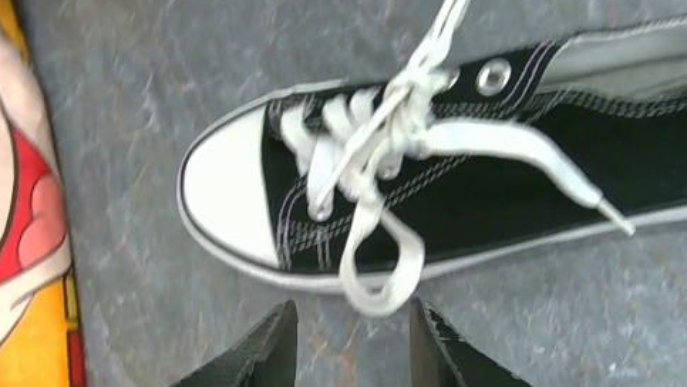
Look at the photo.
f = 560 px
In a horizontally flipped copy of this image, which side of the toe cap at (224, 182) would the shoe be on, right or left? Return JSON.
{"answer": "left"}
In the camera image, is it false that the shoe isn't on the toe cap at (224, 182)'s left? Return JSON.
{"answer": "no"}
